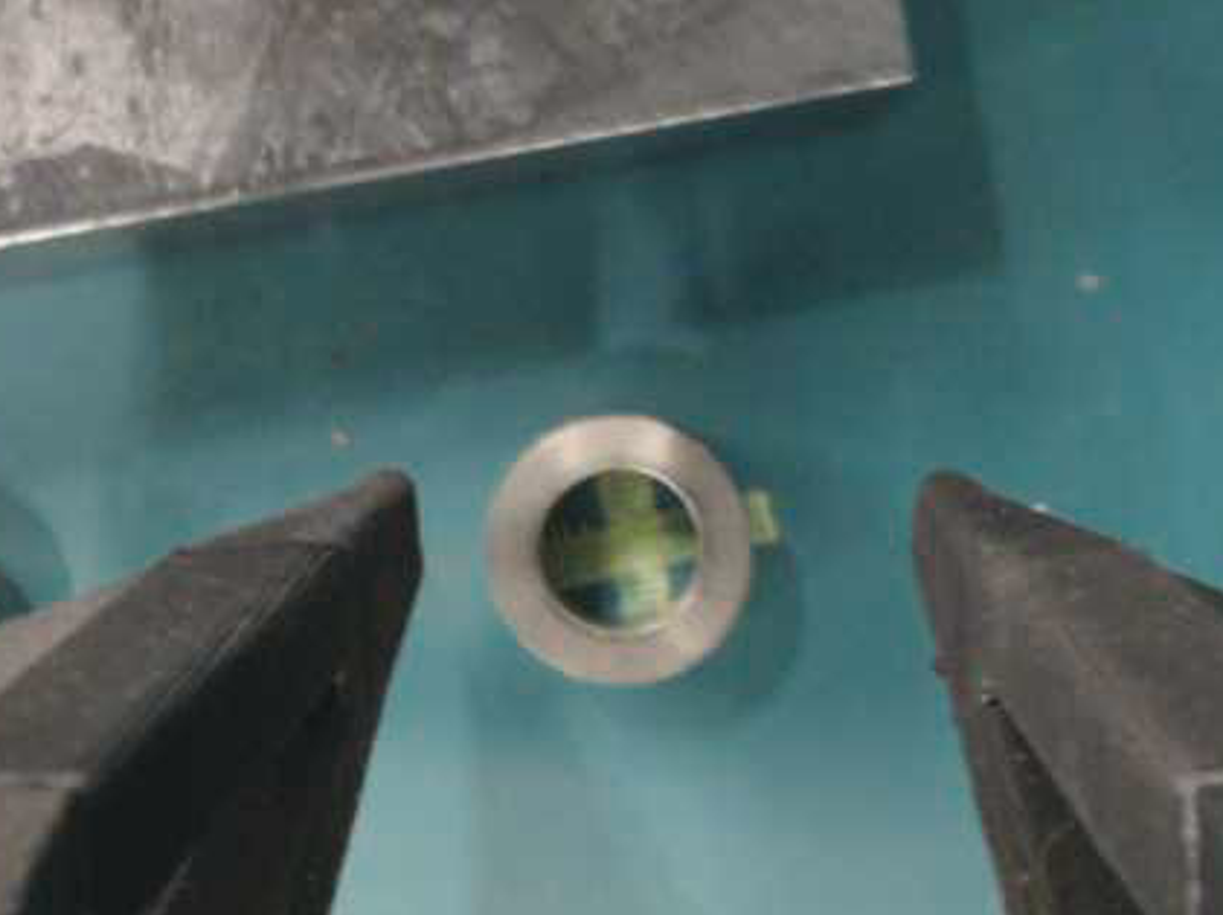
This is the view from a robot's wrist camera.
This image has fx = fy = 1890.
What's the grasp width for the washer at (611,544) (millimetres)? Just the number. 25
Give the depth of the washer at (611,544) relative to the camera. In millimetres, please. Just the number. 184
